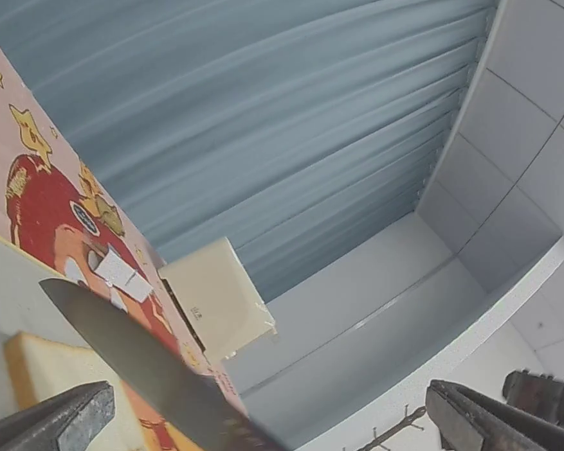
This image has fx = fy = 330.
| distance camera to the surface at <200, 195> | 1.48 m |
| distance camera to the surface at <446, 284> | 3.07 m |
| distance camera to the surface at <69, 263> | 0.26 m |
